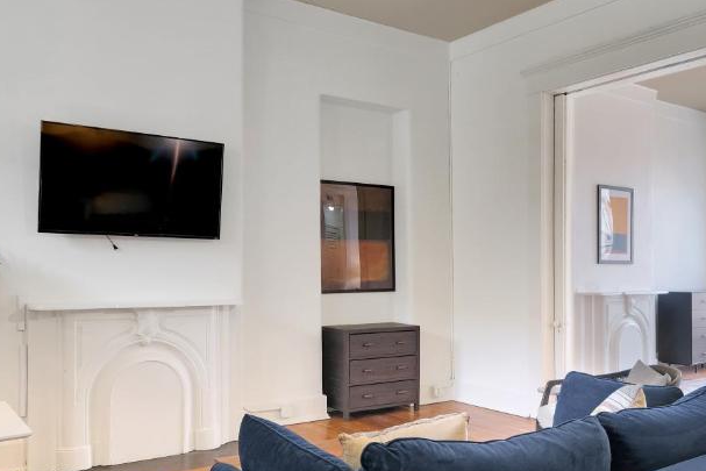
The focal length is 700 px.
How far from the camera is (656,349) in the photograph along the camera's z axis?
7584 mm

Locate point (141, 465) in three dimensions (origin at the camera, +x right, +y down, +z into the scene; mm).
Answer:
(-1286, 1402, 4215)

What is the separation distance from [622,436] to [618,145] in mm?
5408

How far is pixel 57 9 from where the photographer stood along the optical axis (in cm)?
421

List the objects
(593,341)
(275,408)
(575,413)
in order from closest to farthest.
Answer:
(575,413) < (275,408) < (593,341)

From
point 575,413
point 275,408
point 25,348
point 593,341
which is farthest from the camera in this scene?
point 593,341

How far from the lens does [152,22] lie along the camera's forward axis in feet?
14.8

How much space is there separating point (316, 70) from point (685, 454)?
4206 mm

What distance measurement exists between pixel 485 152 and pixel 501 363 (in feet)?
5.78

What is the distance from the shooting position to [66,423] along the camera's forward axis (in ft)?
13.4

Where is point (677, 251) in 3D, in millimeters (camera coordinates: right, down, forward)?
(3816, 197, 8178)

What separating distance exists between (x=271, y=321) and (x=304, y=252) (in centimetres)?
58

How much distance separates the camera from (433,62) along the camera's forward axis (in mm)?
6202

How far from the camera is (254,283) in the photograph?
514cm

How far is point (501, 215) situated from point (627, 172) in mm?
1901

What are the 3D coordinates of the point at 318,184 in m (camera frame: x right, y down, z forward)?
(-0.27, -0.39, 5.47)

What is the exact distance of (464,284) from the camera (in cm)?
609

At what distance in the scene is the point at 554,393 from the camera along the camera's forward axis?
4001 mm

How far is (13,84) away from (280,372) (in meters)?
2.64

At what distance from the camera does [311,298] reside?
5422mm

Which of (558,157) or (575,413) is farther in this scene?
(558,157)

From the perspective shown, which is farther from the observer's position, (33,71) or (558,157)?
(558,157)
